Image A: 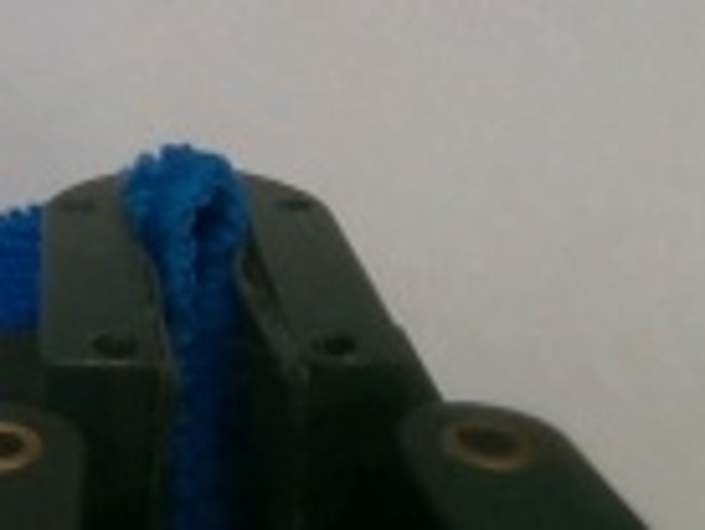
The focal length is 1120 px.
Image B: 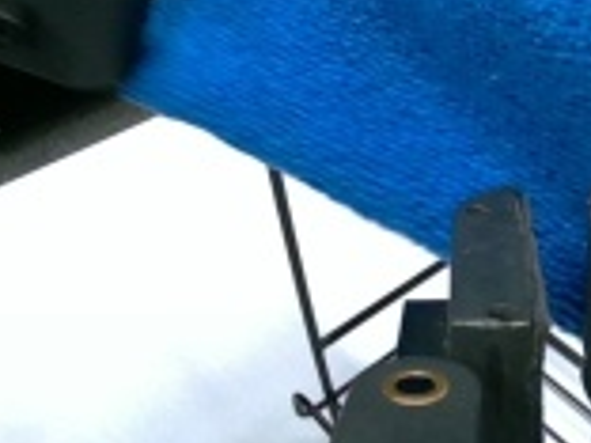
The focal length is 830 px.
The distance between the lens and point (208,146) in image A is 0.170 meters.
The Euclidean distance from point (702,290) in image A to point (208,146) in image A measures 0.079 meters.
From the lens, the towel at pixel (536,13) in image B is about 0.100 meters away.
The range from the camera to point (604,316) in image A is 0.182 meters.
